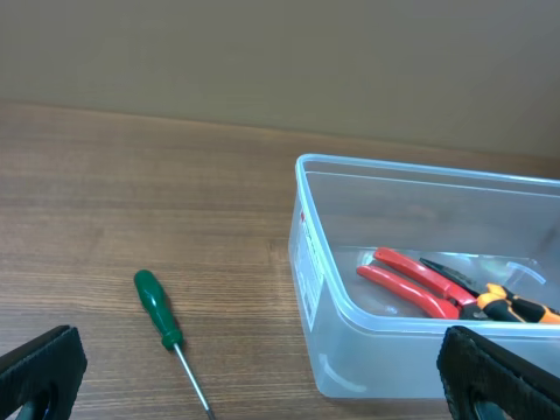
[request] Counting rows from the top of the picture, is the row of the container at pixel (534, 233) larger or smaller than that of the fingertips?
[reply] The row number is smaller for the container at pixel (534, 233).
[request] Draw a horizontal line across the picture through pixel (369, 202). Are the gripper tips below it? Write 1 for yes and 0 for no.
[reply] 1.
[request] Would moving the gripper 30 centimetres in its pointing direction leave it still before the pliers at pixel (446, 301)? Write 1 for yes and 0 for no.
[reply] 0
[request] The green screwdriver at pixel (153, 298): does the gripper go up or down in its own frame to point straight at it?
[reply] In the gripper frame, the vertical direction toward the green screwdriver at pixel (153, 298) is down.
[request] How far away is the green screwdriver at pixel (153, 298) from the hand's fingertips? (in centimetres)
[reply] The green screwdriver at pixel (153, 298) lies roughly 21.0 centimetres from the fingertips.
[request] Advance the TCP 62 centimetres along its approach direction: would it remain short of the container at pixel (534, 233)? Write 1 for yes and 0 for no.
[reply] 0
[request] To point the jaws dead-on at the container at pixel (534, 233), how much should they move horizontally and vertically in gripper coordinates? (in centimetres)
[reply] The alignment correction needed for the container at pixel (534, 233) in the gripper frame is 29.2 centimetres to the right and 12.9 centimetres down.
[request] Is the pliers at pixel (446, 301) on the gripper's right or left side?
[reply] Relative to the gripper, the pliers at pixel (446, 301) are on the right.
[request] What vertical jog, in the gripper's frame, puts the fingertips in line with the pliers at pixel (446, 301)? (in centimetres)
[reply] The up/down move of the end effector in its own frame that lines it up with the pliers at pixel (446, 301) is 13.9 centimetres down.
